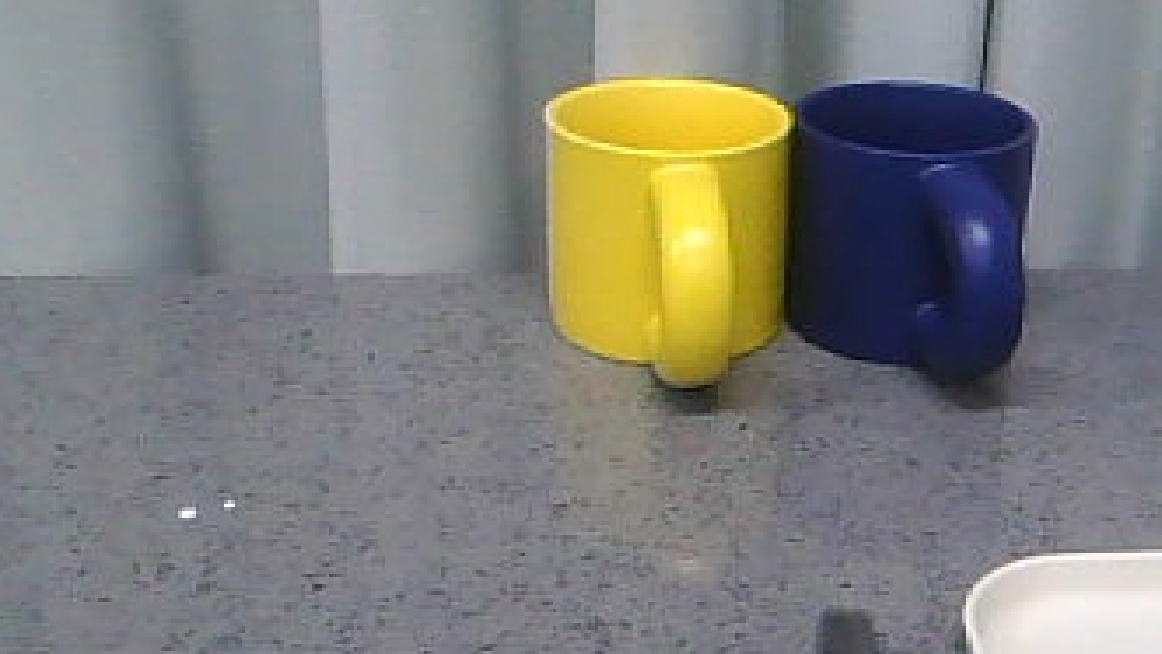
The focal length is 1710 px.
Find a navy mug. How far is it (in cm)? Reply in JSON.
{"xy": [911, 173], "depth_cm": 58.0}
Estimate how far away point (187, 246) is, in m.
0.688
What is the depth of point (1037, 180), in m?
0.687
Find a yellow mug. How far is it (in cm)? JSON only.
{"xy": [670, 166], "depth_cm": 57.5}
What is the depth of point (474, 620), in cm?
46.5
